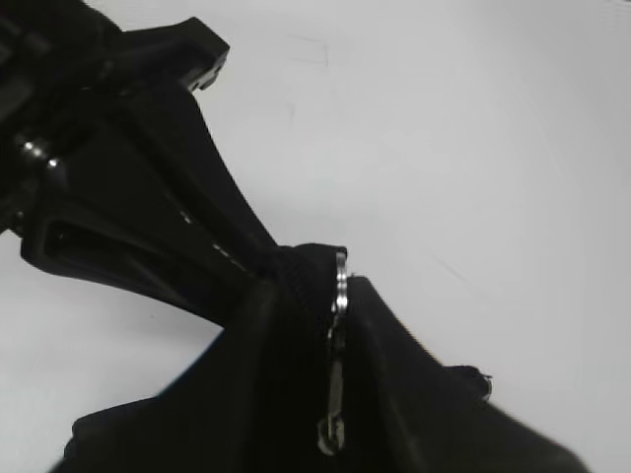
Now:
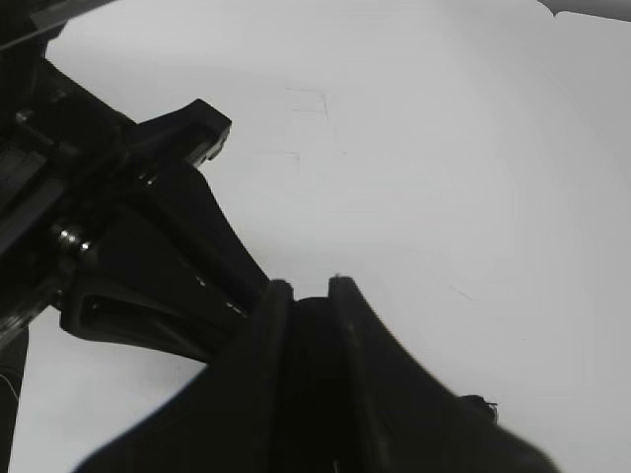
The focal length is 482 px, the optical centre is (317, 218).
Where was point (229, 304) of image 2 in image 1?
[216, 246]
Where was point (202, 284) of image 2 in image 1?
[187, 220]
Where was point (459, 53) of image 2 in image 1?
[469, 18]
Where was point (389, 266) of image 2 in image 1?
[377, 231]
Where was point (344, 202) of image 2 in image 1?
[337, 161]
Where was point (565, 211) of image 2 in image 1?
[558, 191]
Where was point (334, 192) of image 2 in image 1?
[327, 150]
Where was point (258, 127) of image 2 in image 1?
[253, 74]
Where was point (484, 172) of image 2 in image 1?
[482, 145]
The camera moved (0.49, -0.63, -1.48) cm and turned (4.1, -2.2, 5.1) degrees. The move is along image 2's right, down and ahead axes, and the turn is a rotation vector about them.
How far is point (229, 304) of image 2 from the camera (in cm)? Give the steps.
Same point in image 1: (216, 246)
Lens distortion: small
Corrected for the turn = (216, 246) rotated by (-4.1, 2.2, -5.1) degrees = (239, 289)
Shift in y = 289 - 304 = -15 px
Pixels from centre = 289 - 218 = 71 px
Depth = (focal length * move down - pixels from centre * move ahead) / shift = (482 * (-0.63) - 71 * (-1.48)) / (-15) = (-303.66 - (-105.08)) / (-15) = -198.58 / (-15) = 13.2 cm
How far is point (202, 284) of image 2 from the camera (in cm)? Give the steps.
Same point in image 1: (187, 220)
Lens distortion: small
Corrected for the turn = (187, 220) rotated by (-4.1, 2.2, -5.1) degrees = (208, 265)
Shift in y = 265 - 284 = -19 px
Pixels from centre = 265 - 218 = 47 px
Depth = (focal length * move down - pixels from centre * move ahead) / shift = (482 * (-0.63) - 47 * (-1.48)) / (-19) = (-303.66 - (-69.56)) / (-19) = -234.1 / (-19) = 12.3 cm
